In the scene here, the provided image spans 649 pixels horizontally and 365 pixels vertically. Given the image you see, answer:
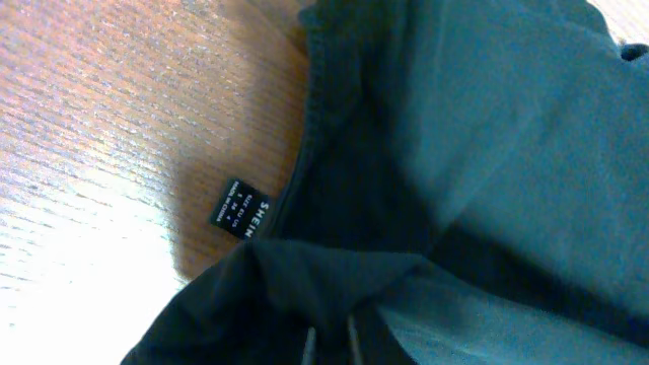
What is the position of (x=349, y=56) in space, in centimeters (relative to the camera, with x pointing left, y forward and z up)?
(-0.9, 14.2, 5.5)

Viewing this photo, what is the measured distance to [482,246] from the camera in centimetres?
17.6

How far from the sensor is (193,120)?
12.8 cm

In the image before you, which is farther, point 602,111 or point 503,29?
point 602,111

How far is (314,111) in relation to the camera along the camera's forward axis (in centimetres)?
13.8

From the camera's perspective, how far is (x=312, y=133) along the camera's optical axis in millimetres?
138

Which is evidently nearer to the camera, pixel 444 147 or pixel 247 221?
pixel 247 221

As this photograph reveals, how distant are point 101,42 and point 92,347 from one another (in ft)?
0.36

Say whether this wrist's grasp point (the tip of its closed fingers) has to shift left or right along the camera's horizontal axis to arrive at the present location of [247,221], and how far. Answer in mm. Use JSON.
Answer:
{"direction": "left", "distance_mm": 32}

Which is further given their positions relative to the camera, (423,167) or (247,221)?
(423,167)

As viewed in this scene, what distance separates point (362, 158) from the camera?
0.15 metres

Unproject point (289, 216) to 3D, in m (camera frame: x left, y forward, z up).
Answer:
(0.016, 0.139, -0.014)

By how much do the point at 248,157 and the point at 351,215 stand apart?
0.05m

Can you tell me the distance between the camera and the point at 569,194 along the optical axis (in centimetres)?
19.3

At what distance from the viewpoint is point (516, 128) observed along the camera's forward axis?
0.574 ft

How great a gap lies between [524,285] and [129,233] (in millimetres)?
203

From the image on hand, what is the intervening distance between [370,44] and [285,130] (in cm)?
5.4

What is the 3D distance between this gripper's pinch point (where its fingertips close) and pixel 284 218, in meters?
0.05

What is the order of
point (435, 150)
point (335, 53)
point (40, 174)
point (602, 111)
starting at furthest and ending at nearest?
point (602, 111)
point (435, 150)
point (335, 53)
point (40, 174)

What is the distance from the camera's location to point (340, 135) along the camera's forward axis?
0.14 m

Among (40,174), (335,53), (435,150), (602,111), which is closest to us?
(40,174)

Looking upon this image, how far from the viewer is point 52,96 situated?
4.40 inches

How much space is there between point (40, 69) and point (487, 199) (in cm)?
19.8

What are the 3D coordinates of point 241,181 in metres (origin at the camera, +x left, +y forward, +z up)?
(0.035, 0.134, 0.001)

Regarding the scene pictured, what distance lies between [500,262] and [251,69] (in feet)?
0.53

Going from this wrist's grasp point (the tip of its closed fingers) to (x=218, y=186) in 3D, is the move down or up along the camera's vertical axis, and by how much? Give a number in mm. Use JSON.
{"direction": "up", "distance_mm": 33}

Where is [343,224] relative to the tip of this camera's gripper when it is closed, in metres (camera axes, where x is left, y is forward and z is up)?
(-0.008, 0.052, 0.015)
